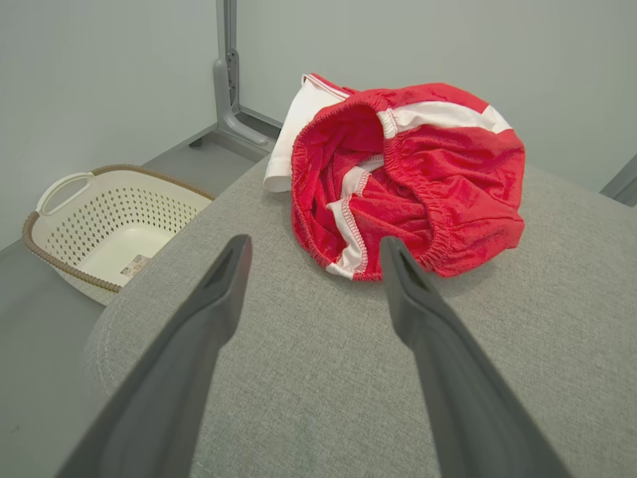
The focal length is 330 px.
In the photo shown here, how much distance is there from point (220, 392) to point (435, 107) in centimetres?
27.1

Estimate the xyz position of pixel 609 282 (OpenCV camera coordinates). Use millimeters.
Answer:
(274, 41, 308)

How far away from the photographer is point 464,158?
28.4 cm

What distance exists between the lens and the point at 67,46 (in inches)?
18.55

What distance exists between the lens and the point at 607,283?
1.005 ft

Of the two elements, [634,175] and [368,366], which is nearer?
[368,366]

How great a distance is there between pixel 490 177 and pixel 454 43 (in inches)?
20.85

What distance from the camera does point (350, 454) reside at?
0.653 feet

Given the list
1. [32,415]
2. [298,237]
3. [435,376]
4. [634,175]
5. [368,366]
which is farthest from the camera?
[634,175]

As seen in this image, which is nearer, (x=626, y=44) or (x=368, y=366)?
(x=368, y=366)

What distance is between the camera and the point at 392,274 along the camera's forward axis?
0.305ft

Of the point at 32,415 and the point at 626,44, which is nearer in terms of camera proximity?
the point at 32,415

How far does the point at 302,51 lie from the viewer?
0.809 m

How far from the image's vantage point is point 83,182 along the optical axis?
59.6 cm

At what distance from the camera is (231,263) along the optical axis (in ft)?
0.298

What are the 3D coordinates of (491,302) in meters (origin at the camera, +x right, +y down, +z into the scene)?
(0.142, 0.052, 0.273)

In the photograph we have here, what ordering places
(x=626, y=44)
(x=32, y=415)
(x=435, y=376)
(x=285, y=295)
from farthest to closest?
(x=626, y=44) > (x=32, y=415) > (x=285, y=295) > (x=435, y=376)

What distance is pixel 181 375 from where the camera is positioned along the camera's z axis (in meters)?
0.064

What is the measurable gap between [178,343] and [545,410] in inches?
10.24

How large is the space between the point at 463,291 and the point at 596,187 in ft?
2.157

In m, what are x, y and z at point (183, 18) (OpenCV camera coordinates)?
(-0.281, -0.460, 0.644)

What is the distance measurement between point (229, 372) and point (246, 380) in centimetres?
1.3

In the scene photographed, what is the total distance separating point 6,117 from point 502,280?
0.676 metres
